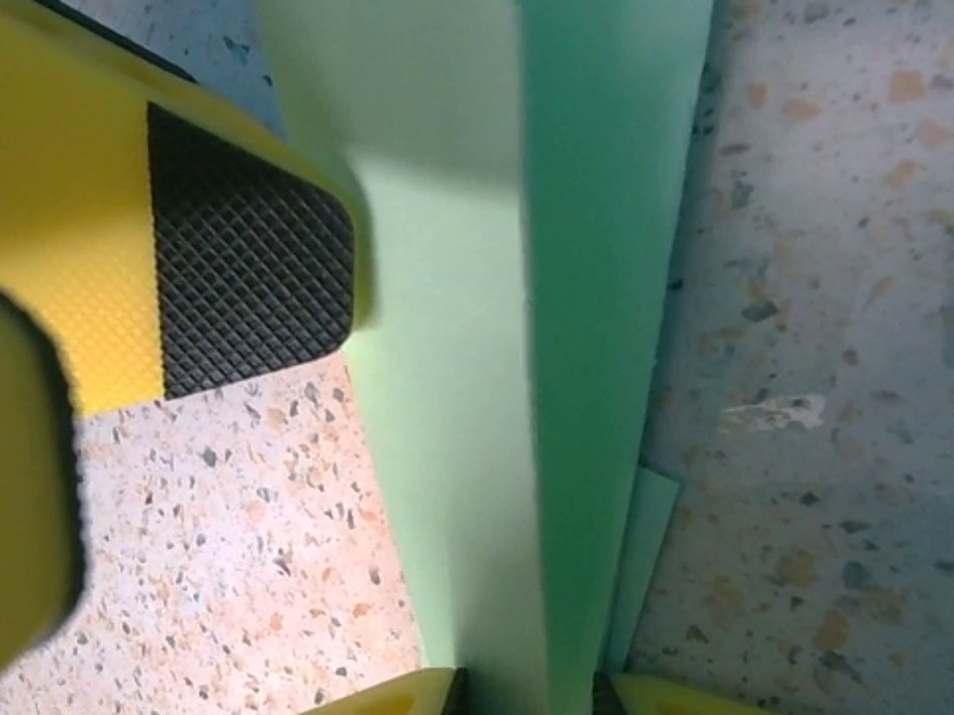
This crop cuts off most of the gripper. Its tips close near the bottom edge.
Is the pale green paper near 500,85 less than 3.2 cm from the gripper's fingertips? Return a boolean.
False
